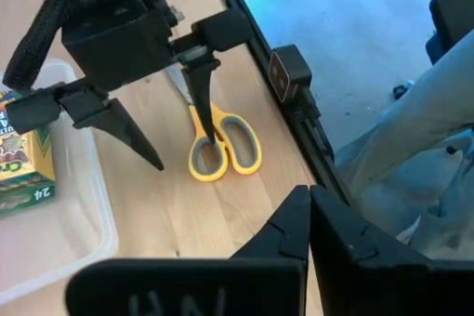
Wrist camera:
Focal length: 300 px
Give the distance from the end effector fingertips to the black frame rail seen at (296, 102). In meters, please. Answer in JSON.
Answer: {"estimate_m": 0.233}
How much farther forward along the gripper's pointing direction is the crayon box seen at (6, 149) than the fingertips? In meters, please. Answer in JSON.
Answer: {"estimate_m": 0.152}
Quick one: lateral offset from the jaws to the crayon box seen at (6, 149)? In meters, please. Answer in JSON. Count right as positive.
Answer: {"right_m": -0.253}
